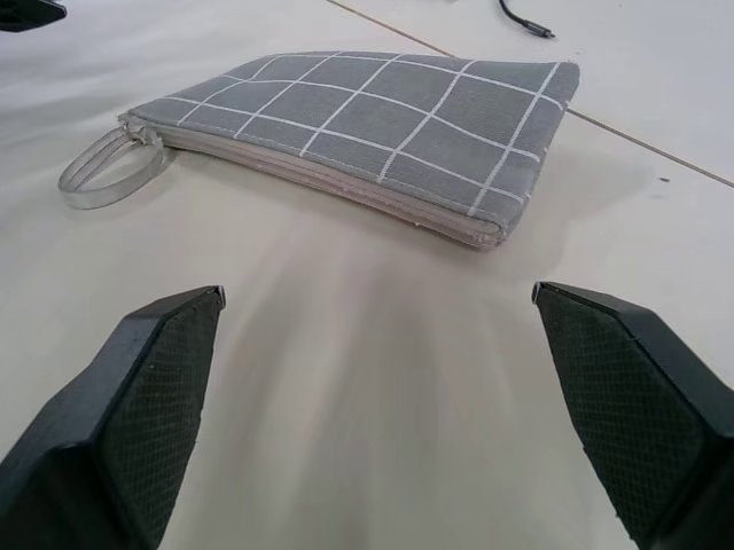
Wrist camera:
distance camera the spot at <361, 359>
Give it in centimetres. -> It's 14.1 cm away.
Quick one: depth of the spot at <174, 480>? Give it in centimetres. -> The spot at <174, 480> sits about 7.3 cm away.
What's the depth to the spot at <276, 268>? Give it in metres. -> About 0.168 m.
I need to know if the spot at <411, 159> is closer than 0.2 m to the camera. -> Yes.
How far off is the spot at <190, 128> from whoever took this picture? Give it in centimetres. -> Roughly 19.9 cm.
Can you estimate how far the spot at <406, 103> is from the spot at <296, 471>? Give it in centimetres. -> I get 15.1 cm.
